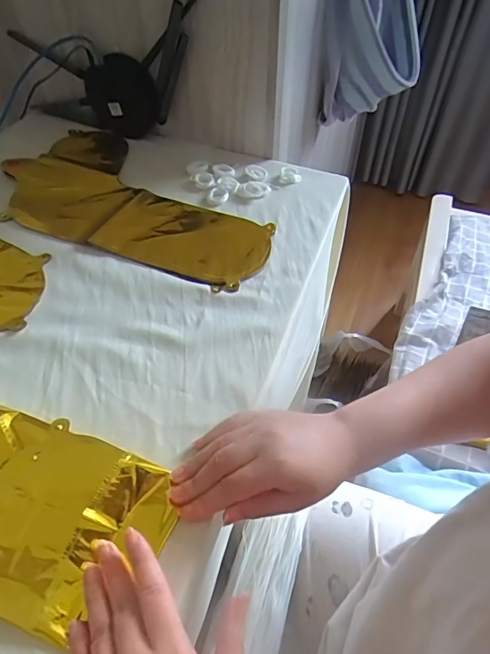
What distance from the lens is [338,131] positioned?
1.021 metres

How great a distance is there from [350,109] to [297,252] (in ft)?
1.831

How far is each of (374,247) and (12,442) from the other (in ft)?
5.330

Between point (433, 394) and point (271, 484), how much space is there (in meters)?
0.177

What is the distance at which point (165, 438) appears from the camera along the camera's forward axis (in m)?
0.394

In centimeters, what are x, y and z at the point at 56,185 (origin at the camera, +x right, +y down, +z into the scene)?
(-26.2, -19.7, 62.8)

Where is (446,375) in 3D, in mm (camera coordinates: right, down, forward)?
(191, 46, 421)

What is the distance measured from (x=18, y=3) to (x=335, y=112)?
1.961 ft

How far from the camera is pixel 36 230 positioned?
0.582m

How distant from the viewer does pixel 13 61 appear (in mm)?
730

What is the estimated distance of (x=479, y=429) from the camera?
413mm

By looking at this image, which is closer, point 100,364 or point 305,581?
point 100,364

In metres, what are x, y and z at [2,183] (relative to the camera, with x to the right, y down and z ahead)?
(-0.335, -0.199, 0.627)

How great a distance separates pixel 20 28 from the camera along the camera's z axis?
0.687m

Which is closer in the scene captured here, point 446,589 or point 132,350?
point 446,589

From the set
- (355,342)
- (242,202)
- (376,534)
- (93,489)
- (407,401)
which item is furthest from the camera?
(355,342)

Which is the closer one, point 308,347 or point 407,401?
point 407,401

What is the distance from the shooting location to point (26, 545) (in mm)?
335

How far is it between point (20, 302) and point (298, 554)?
42.7 centimetres

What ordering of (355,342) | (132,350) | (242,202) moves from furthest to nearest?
(355,342) → (242,202) → (132,350)

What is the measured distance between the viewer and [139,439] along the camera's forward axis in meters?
0.390

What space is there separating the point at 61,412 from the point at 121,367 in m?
0.066

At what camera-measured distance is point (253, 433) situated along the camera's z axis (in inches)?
14.41
